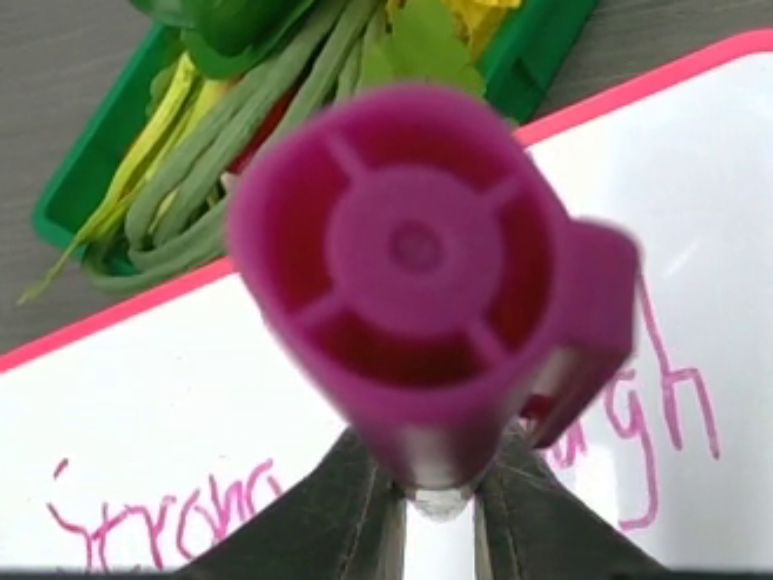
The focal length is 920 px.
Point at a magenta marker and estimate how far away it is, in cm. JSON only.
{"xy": [409, 252], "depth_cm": 6.0}
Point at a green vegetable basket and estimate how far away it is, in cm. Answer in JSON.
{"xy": [534, 41], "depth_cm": 43.3}
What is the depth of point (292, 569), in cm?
8.0
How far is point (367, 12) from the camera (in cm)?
43.3
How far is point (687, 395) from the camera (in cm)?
25.2
